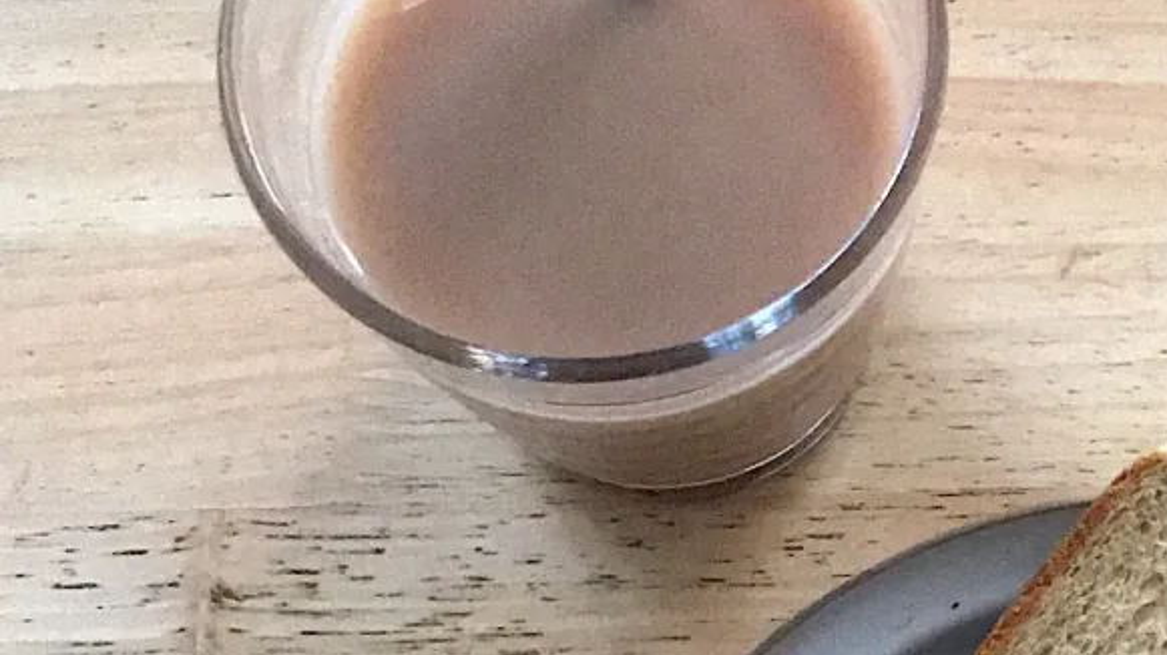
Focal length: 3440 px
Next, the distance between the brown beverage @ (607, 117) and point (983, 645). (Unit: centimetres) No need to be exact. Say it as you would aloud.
Nine centimetres

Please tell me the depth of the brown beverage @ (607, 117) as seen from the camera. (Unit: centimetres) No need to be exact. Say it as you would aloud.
Forty-five centimetres

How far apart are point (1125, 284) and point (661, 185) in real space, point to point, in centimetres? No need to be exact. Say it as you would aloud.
Eight centimetres

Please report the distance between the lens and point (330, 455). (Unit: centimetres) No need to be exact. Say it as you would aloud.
Fifty centimetres

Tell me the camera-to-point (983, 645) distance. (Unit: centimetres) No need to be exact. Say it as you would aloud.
Forty-seven centimetres

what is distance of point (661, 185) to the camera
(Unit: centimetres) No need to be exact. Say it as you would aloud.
Forty-five centimetres

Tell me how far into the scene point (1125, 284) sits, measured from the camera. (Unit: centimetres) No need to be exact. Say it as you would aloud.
Fifty centimetres

